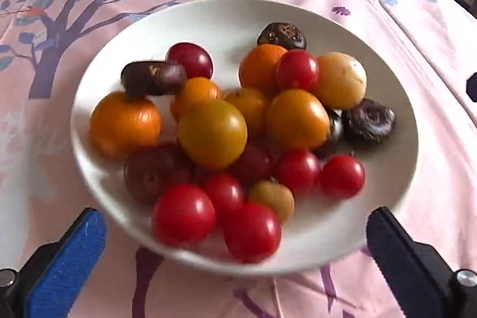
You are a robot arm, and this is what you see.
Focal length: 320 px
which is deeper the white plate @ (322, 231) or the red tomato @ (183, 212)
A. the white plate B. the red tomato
A.

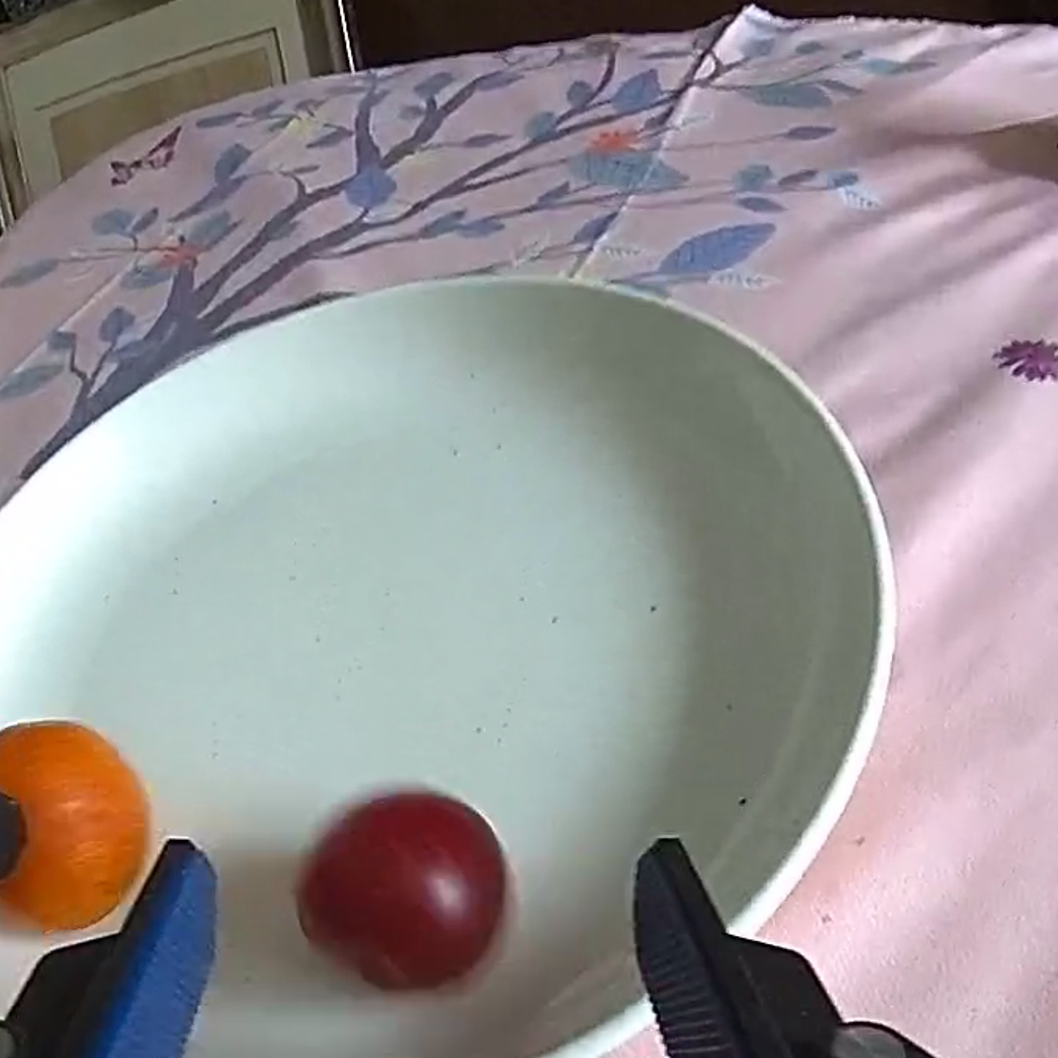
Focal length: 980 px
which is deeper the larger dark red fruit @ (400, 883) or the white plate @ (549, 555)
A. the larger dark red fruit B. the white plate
B.

